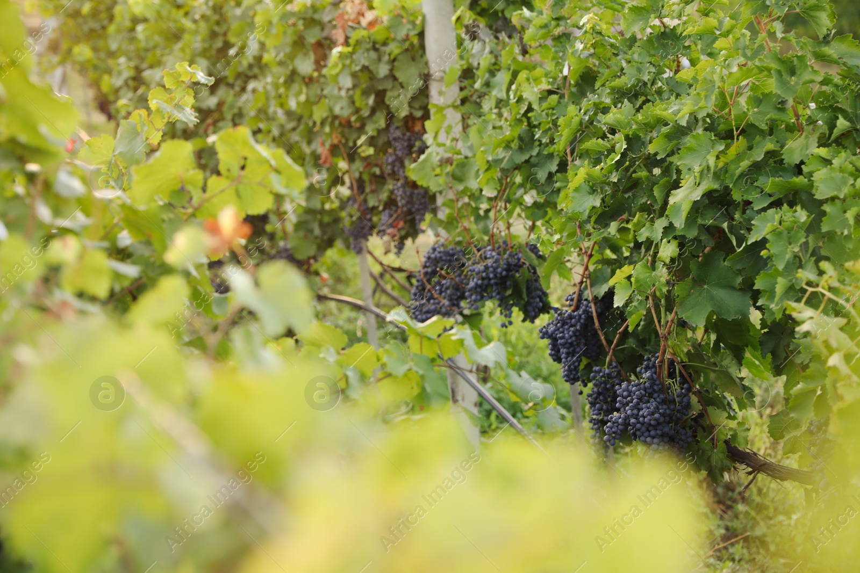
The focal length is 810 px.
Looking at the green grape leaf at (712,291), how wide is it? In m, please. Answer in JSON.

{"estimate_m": 0.130}

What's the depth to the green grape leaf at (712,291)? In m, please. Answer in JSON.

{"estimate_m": 1.495}

